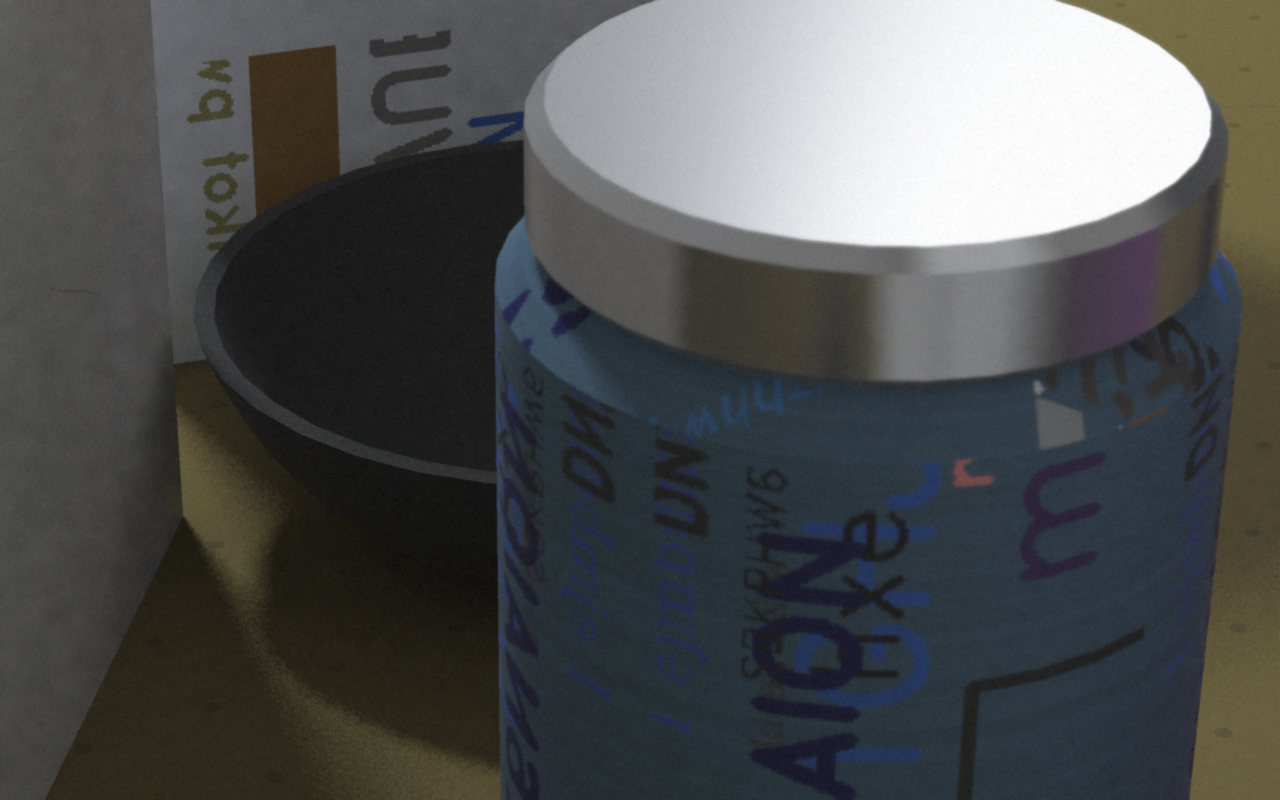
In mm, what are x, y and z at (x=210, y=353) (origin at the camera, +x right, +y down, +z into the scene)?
(-61, -7, 484)

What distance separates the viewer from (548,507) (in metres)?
0.337

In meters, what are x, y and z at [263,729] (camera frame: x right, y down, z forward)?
(-0.051, 0.045, 0.463)

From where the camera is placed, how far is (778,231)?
31.1cm

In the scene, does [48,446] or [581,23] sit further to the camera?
[581,23]

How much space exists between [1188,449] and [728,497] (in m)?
0.047

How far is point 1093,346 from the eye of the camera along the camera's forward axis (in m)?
0.318

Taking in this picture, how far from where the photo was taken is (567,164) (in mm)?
325

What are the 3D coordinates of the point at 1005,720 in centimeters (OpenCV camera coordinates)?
(3.6, 3.1, 33.1)

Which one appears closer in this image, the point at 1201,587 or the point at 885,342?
the point at 885,342

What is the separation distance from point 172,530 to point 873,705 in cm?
20.2

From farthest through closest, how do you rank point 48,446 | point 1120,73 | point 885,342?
point 48,446 → point 1120,73 → point 885,342

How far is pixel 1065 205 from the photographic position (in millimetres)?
316

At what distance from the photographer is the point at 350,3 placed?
1.750 ft

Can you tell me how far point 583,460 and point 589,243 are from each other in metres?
0.022

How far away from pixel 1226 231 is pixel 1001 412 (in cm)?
29.5

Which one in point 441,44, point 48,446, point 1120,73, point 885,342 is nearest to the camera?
point 885,342

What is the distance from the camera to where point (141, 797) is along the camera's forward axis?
44.9 cm

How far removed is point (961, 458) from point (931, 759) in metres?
0.034

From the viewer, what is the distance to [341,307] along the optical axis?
1.740 feet

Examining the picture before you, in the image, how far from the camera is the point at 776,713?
329mm
